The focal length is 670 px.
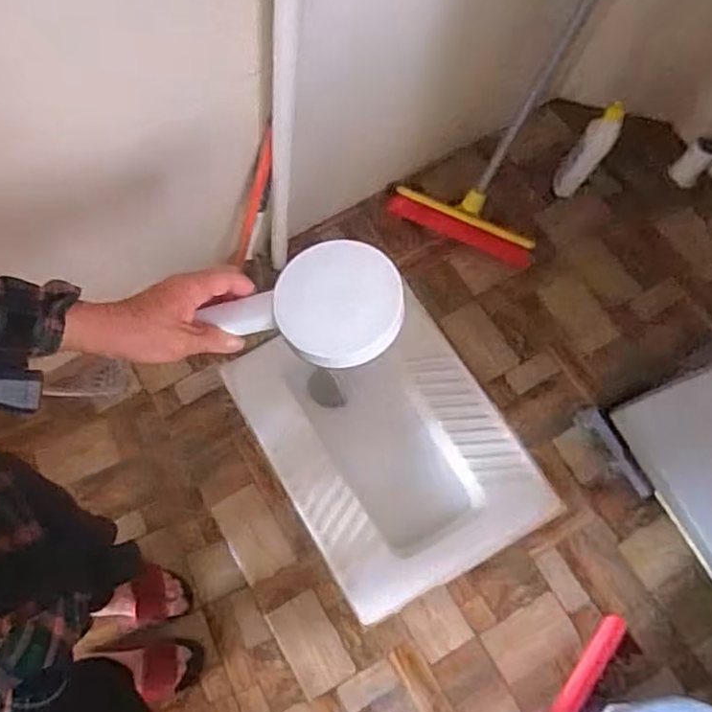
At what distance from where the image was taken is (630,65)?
4.930 ft

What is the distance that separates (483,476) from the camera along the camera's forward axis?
1.30m

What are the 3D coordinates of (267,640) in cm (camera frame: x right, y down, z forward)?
(-16.4, 50.1, 120.1)

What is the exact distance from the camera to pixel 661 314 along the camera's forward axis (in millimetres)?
1432

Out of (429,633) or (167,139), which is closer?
(167,139)

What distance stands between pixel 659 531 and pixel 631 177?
727mm

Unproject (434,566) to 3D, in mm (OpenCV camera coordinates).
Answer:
(127, 369, 1241)

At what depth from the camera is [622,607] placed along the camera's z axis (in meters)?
1.25

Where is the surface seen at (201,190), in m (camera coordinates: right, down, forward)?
(-0.238, -0.253, 0.988)

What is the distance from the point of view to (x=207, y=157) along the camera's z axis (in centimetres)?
94.0

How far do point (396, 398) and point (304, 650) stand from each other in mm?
487

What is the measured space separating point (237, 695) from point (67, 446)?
1.794 ft

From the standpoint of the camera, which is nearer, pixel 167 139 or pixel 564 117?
pixel 167 139

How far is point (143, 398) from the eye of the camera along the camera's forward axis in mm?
1282

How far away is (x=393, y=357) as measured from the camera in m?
1.34

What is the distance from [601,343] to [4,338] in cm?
119.1

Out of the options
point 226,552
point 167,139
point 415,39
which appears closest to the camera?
point 167,139

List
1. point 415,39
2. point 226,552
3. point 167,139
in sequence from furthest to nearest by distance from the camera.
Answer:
point 226,552 > point 415,39 > point 167,139

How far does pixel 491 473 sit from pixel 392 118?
67.8cm

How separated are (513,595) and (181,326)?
91.8 centimetres

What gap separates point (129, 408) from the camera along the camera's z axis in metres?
1.28

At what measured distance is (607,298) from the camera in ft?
4.78
